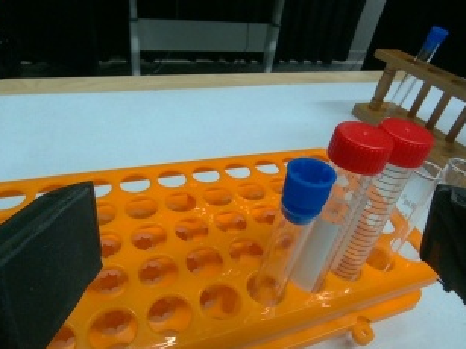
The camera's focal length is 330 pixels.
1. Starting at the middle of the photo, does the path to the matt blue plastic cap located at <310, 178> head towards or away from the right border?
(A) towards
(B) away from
(A)
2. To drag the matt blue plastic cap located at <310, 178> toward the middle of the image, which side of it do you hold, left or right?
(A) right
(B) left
(B)
